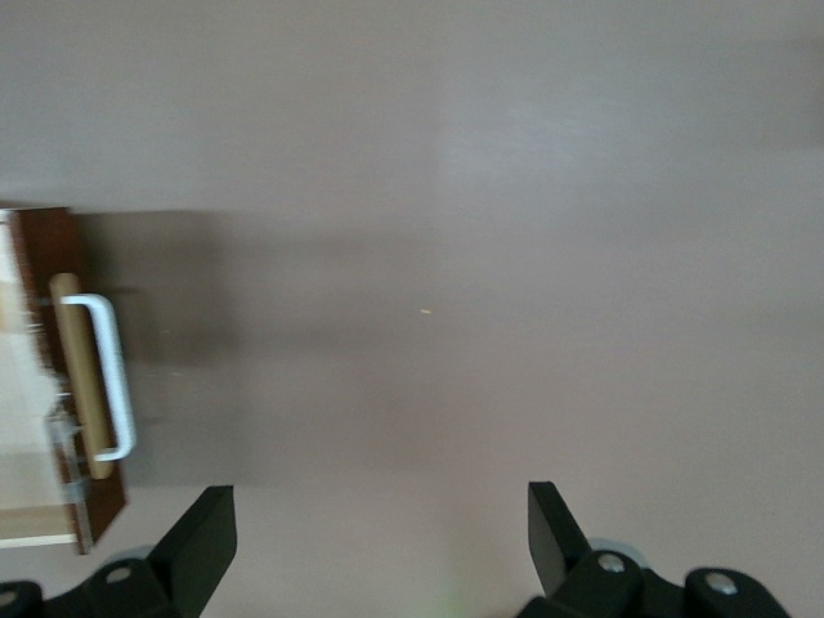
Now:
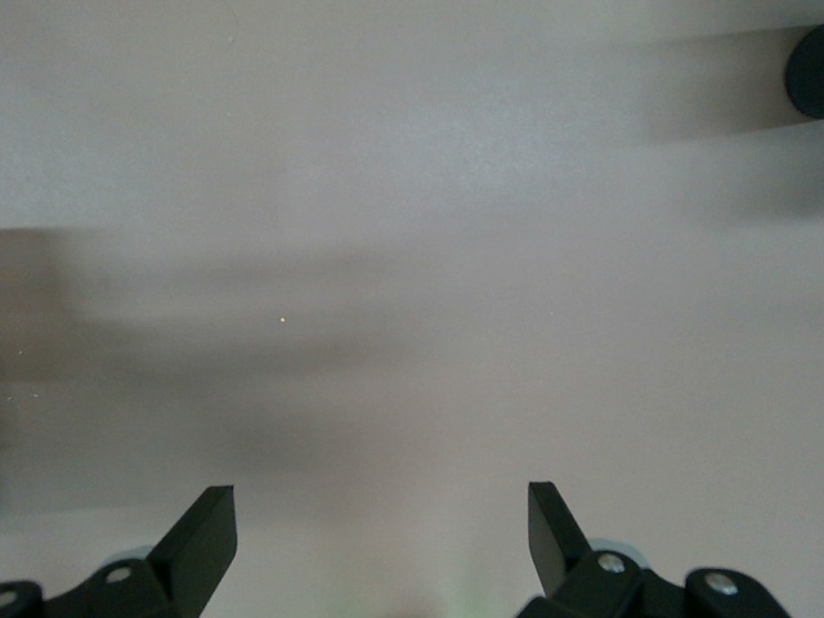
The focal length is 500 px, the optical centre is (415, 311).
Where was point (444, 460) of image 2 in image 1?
[574, 455]
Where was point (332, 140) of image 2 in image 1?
[493, 131]
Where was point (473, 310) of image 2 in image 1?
[619, 307]
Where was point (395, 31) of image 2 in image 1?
[568, 19]
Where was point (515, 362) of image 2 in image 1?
[656, 361]
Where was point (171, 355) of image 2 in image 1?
[312, 340]
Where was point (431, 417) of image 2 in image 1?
[566, 413]
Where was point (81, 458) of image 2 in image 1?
[216, 437]
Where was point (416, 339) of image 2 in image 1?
[558, 334]
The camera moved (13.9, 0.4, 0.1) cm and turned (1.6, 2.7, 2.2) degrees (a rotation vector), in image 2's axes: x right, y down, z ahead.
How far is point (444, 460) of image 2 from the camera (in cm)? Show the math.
In image 1: (574, 455)
Lens distortion: small
Without the rotation = (574, 455) rotated by (-1.6, -2.7, -2.2) degrees = (555, 462)
Disparity in x = 555 - 444 = 111 px
Pixels from centre = 555 - 415 = 140 px
Depth = (focal length * move right - pixels from centre * move ahead) / disparity = (500 * 13.9 - 140 * 0.1) / 111 = (6950 - 14) / 111 = 6936 / 111 = 62.5 cm
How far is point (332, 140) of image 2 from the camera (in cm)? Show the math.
In image 1: (493, 131)
Lens distortion: small
Without the rotation = (493, 131) rotated by (-1.6, -2.7, -2.2) degrees = (462, 145)
Disparity in x = 462 - 332 = 130 px
Pixels from centre = 462 - 415 = 47 px
Depth = (focal length * move right - pixels from centre * move ahead) / disparity = (500 * 13.9 - 47 * 0.1) / 130 = (6950 - 4.7) / 130 = 6945.3 / 130 = 53.4 cm
